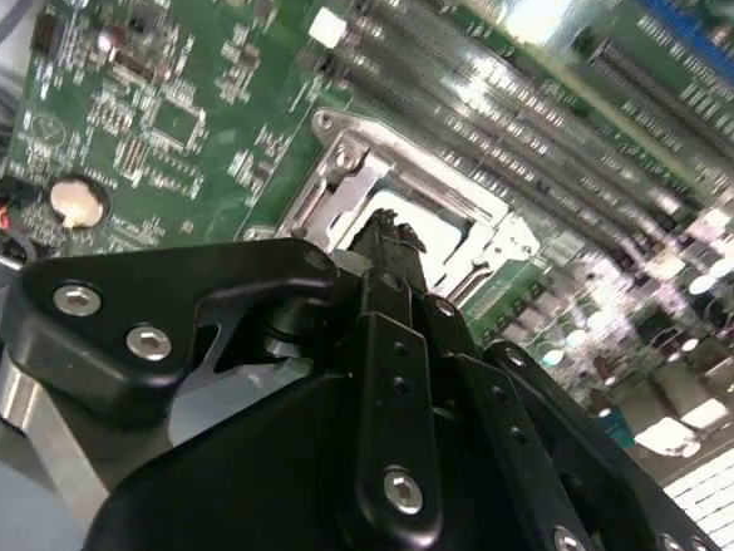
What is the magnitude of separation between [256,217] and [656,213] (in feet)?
0.502

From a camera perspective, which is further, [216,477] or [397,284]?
[397,284]

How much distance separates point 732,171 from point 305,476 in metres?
0.183

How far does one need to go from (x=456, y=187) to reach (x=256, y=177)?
75 millimetres

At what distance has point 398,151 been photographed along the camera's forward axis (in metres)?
0.178

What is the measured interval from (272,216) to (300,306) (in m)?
0.098

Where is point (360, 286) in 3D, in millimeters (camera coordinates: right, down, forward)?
(-2, 3, 117)

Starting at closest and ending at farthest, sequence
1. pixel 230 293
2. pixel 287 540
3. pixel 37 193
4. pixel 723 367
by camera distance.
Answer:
pixel 287 540, pixel 230 293, pixel 37 193, pixel 723 367

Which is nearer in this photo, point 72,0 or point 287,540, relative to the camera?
point 287,540

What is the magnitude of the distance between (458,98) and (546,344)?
0.119m

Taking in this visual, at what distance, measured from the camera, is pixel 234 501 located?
58 millimetres

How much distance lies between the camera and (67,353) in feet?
0.208

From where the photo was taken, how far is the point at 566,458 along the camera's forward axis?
9.8cm

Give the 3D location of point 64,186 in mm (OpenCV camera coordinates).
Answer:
(-115, -34, 184)

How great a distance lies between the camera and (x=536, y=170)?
182 mm

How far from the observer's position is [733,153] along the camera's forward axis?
0.171 meters

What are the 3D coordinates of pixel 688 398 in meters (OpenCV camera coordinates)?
(0.138, 0.053, 0.217)

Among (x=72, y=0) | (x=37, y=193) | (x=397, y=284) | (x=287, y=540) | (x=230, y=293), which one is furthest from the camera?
(x=37, y=193)

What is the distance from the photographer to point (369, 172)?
6.99 inches

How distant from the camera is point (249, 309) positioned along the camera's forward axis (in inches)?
3.75

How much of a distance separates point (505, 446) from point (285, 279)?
0.050 metres

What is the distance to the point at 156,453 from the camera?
0.067 m

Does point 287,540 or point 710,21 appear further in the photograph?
point 710,21
